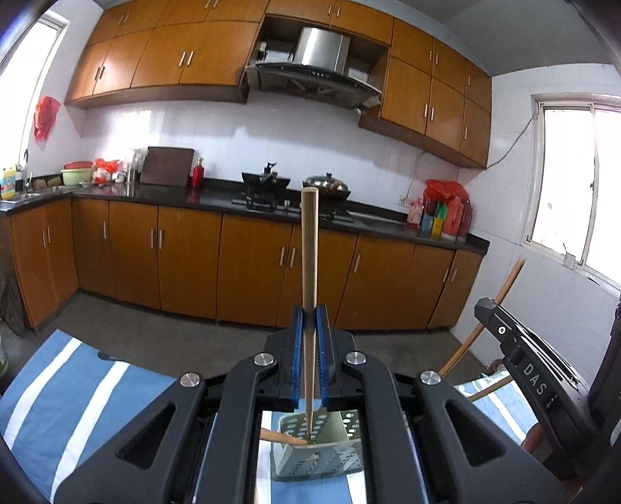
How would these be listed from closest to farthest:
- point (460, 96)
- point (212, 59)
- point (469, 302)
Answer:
point (212, 59)
point (460, 96)
point (469, 302)

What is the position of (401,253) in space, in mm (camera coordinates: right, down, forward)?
(582, 10, 1448)

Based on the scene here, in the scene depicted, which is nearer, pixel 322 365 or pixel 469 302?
pixel 322 365

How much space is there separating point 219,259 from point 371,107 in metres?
1.458

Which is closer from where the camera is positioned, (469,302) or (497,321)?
(497,321)

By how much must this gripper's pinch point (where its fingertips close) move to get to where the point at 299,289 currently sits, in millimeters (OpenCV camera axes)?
(-57, 188, 1281)

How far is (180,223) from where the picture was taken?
116.4 cm

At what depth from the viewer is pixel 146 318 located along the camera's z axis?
1249 mm

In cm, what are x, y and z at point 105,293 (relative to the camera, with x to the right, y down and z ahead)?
(-141.4, 28.8, 119.6)

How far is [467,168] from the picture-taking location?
1820mm

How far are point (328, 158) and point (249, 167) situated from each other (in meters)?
0.602

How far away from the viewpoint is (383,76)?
1.285m

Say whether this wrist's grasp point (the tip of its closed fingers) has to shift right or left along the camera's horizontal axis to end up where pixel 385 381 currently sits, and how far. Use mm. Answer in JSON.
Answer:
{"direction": "right", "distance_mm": 24}

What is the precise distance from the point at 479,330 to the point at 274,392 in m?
0.195

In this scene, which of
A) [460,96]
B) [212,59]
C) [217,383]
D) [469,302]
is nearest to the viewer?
[217,383]

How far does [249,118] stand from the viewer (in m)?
1.551

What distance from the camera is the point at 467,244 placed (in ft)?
5.428

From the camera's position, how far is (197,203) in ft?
3.797

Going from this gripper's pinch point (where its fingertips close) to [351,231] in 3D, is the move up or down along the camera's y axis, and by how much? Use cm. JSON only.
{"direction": "up", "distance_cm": 15.2}

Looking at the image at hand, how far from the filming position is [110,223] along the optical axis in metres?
1.069

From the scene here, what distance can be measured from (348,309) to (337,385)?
151.0 cm

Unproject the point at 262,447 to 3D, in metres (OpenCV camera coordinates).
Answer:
(-0.066, 0.276, 0.248)

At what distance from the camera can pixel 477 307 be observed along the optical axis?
6.28 inches

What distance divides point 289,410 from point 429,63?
2.120 metres

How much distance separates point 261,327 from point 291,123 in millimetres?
1483

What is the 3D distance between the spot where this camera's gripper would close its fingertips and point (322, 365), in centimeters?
5.8

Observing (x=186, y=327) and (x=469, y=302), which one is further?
(x=469, y=302)
